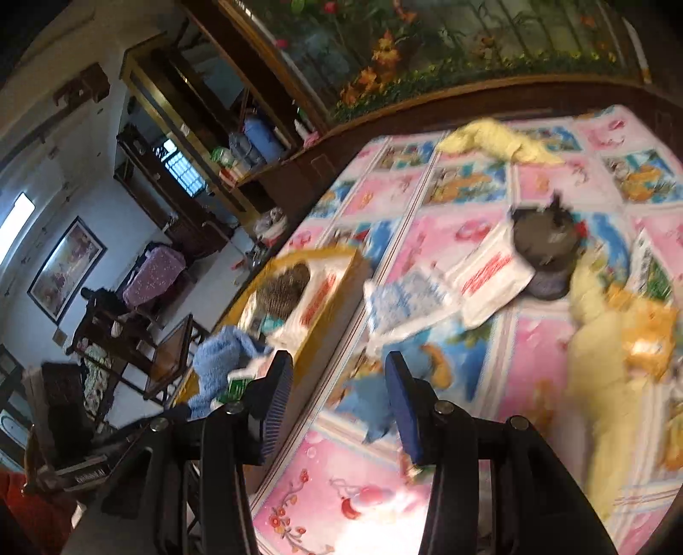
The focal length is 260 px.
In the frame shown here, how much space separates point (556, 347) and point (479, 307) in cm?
7.6

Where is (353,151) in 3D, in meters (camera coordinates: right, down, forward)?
(0.084, -0.793, 1.365)

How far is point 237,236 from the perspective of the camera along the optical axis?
3372 millimetres

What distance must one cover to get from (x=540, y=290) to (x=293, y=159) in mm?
1531

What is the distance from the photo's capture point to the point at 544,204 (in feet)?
0.753

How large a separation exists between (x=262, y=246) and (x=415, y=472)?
2.253 meters

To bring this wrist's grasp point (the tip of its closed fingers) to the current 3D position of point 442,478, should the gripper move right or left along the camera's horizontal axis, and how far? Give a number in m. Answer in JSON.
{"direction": "right", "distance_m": 0.024}

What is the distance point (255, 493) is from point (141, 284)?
3.693 m

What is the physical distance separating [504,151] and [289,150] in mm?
1488

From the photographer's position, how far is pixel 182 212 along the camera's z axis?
313.2 cm

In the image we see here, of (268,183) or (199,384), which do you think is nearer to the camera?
(199,384)

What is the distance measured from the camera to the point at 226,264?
3041 mm

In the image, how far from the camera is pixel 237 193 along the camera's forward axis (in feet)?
6.661

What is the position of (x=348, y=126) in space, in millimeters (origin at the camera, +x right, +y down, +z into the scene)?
(52, -890, 1238)

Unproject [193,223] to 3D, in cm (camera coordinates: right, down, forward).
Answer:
(-205.5, -94.4, 325.2)

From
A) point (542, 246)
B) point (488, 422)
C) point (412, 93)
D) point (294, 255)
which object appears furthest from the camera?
point (412, 93)

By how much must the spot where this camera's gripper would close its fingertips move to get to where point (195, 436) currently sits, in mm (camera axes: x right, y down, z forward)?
(-47, 11, -63)

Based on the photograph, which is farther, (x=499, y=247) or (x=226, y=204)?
(x=226, y=204)

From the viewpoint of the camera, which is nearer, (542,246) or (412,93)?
(542,246)

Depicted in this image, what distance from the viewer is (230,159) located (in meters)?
1.732

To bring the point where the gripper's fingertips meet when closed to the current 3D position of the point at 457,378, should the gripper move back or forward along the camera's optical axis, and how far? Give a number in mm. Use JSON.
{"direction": "forward", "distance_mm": 53}

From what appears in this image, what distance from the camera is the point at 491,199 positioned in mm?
284

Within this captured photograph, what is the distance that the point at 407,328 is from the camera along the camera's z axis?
0.760 feet

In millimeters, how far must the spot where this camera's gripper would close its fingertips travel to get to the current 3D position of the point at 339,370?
127

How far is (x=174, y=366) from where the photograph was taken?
106.2cm

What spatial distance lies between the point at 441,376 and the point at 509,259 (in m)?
0.107

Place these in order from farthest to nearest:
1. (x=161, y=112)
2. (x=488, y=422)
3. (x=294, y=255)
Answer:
(x=161, y=112), (x=294, y=255), (x=488, y=422)
